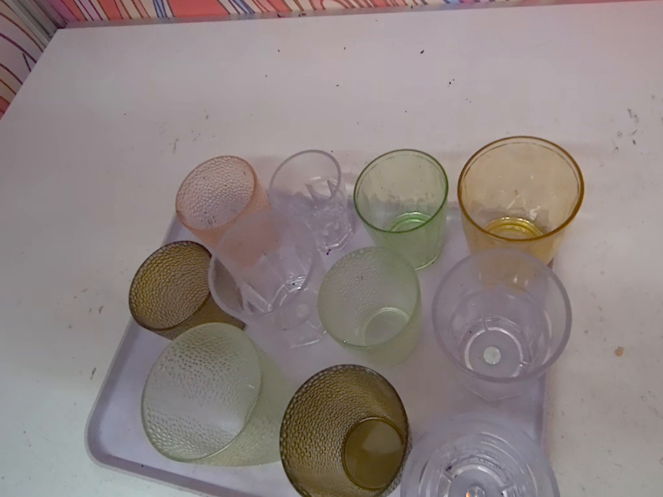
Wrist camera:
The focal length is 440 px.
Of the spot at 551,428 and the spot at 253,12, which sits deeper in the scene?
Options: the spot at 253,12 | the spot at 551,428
the spot at 253,12
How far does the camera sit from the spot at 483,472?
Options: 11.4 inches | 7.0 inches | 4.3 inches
11.4 inches
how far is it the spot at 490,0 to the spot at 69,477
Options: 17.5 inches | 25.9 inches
25.9 inches
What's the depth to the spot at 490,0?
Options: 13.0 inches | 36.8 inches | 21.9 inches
21.9 inches
